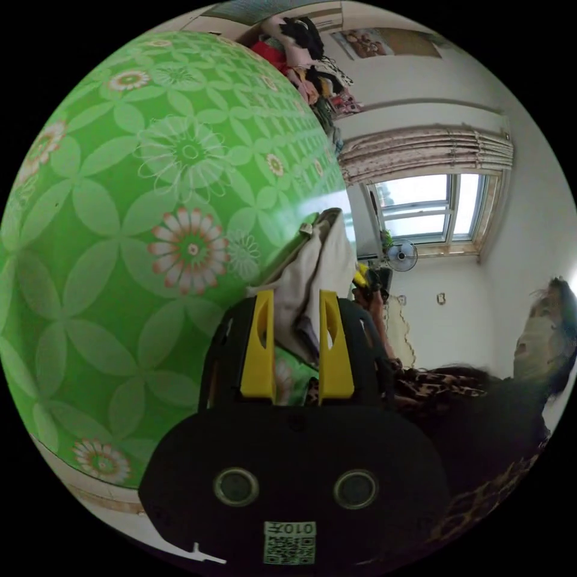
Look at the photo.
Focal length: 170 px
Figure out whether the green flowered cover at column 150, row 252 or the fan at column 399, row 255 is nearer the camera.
green flowered cover

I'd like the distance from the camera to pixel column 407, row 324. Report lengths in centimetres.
301.0

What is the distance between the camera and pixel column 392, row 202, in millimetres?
2787

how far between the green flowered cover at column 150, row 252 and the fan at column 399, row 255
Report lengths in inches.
136.8

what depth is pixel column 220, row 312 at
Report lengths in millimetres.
221

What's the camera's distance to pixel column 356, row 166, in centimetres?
184.7

